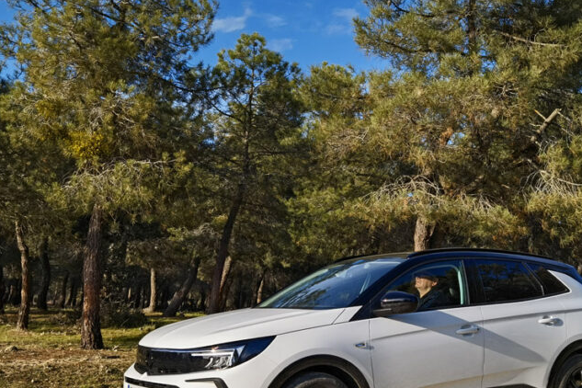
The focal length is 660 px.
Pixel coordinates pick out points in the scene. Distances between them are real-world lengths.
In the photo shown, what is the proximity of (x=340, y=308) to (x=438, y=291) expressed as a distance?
1033 mm

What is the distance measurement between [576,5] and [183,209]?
11793 millimetres

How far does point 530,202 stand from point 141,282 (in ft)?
160

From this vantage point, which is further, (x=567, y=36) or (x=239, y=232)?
(x=239, y=232)

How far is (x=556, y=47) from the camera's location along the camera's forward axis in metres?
16.4

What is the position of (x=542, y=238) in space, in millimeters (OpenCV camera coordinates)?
(9725, 1736, 24727)

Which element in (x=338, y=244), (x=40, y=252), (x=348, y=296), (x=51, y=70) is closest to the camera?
(x=348, y=296)

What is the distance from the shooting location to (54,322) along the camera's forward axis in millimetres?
29927

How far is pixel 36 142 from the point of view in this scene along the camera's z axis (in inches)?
636

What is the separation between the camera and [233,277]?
46.2 metres

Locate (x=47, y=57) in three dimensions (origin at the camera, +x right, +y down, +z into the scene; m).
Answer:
(-5.45, -3.08, 15.46)

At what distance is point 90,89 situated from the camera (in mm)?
15574

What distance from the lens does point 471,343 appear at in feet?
19.0

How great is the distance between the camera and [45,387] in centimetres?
1023

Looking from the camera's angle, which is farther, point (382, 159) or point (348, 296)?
point (382, 159)

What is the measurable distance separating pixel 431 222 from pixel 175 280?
50.4 metres

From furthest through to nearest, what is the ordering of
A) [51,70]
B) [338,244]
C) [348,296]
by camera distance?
1. [338,244]
2. [51,70]
3. [348,296]

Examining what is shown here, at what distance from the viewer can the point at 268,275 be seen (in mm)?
51457

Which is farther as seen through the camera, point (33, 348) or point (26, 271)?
point (26, 271)

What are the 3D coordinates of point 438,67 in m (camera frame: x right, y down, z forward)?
(3.90, -3.36, 17.14)

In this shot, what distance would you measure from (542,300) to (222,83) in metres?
13.4

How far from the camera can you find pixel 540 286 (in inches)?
259

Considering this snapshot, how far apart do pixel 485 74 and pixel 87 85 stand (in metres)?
9.45
